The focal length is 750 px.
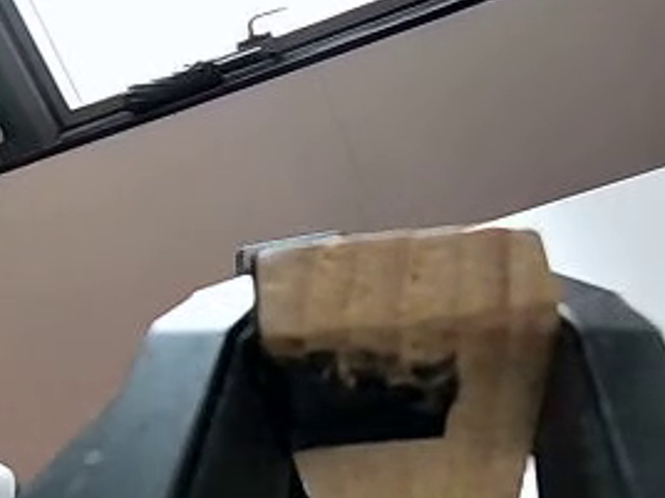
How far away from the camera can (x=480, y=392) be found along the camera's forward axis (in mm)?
82

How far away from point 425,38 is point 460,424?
144.1 cm

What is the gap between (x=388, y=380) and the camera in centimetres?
8.1

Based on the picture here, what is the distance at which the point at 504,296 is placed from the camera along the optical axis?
0.250 feet

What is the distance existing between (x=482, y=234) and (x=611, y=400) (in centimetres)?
2.4

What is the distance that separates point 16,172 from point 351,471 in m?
1.687

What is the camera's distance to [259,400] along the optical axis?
81mm

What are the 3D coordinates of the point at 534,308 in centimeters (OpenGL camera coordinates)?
(2.1, -0.6, -7.5)

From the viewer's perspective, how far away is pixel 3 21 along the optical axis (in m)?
1.623

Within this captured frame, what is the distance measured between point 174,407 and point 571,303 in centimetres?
4.1

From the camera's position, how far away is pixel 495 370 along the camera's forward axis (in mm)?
79

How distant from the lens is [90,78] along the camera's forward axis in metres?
1.689

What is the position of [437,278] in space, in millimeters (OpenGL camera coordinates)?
(11, -3, -79)

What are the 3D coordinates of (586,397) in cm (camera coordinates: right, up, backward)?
(2.4, -1.4, -6.8)

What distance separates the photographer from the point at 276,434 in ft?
0.283

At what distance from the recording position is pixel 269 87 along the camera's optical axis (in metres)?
1.526
